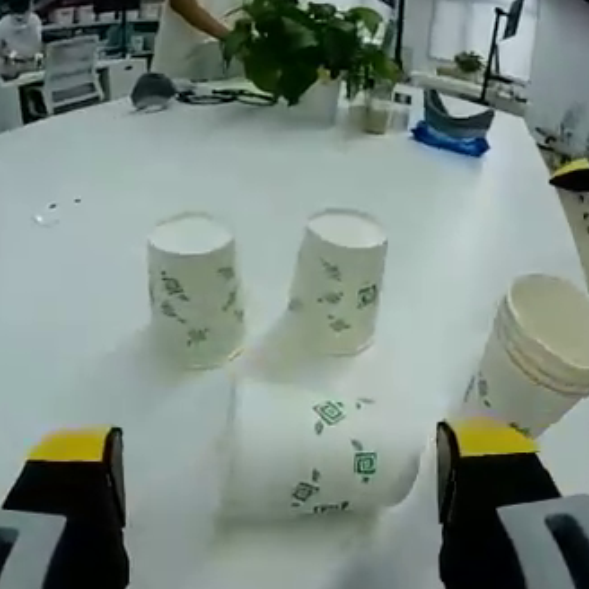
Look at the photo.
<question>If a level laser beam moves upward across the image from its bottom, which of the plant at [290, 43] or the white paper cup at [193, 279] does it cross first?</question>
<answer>the white paper cup</answer>
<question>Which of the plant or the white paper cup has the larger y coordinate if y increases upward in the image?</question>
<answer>the plant</answer>
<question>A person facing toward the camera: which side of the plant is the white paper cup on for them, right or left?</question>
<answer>right</answer>
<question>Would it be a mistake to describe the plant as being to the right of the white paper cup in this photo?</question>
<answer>no</answer>
